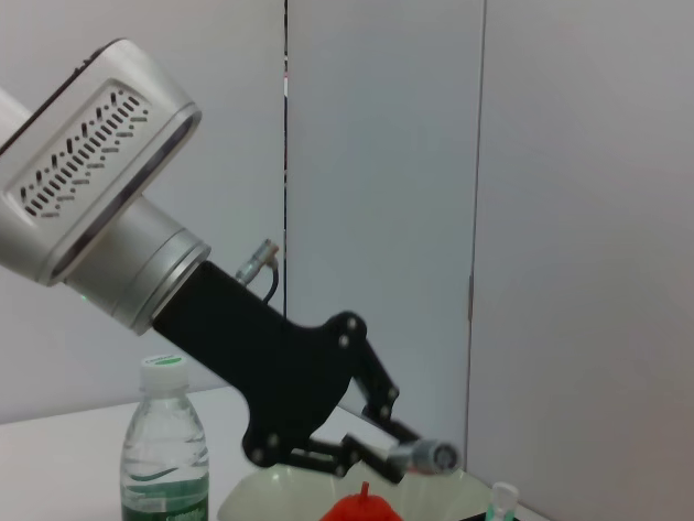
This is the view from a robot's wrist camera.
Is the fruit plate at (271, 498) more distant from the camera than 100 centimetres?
no
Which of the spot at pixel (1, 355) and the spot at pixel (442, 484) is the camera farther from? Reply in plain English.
The spot at pixel (1, 355), by depth.
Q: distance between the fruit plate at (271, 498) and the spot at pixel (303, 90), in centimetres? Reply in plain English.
Estimated: 57.2 centimetres.
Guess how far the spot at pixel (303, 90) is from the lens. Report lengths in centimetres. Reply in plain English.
I'd estimate 93.6 centimetres.
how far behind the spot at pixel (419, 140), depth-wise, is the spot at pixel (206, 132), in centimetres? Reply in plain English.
It's 18.4 centimetres deeper.
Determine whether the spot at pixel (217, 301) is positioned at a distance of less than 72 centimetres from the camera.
yes
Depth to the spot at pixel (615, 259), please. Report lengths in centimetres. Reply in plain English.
Roughly 53.7 centimetres.
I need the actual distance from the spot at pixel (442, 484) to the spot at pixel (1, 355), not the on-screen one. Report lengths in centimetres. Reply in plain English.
roughly 56.3 centimetres
